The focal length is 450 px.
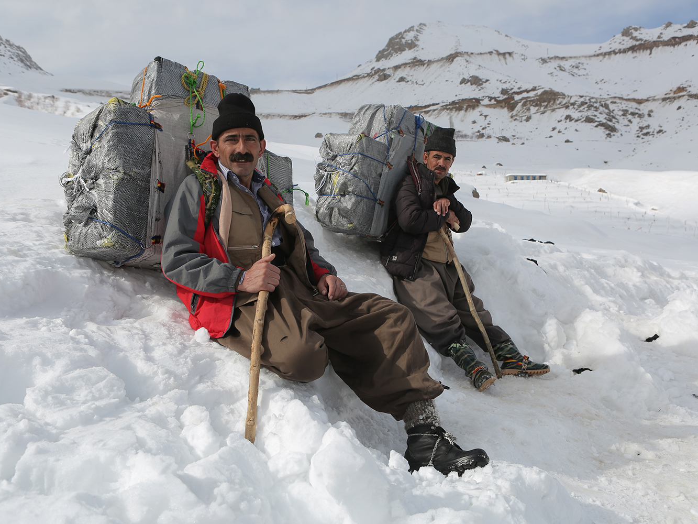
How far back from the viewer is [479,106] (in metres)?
36.9

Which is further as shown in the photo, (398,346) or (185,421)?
(398,346)

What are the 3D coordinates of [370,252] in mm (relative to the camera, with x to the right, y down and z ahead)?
(201, -91, 4208)

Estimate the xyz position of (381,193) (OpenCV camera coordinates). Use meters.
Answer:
(0.29, -0.61, 3.99)

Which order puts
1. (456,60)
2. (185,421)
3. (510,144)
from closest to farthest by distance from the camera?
(185,421)
(510,144)
(456,60)

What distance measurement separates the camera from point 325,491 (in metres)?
1.40

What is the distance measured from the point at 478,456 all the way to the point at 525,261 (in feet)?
9.37

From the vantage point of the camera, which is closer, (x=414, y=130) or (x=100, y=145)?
(x=100, y=145)

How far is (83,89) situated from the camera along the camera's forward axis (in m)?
32.9

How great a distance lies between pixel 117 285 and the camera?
259 centimetres

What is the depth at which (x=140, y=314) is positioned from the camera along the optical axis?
8.07 feet

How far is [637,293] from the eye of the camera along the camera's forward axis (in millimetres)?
4724

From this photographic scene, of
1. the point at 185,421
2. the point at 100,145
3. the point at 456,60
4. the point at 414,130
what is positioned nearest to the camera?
the point at 185,421

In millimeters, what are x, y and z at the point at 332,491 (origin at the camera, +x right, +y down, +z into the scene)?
(-50, 701, 1368)

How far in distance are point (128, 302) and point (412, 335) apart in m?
1.60

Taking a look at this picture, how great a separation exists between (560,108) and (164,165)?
36.5 meters

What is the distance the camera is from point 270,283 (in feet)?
7.11

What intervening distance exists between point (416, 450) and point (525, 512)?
59cm

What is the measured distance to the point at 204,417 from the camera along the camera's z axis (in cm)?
169

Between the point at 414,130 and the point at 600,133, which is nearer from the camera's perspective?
the point at 414,130

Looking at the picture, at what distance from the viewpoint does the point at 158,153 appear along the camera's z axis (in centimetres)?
276

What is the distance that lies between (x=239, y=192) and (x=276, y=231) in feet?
1.04

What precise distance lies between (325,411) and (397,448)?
463 millimetres
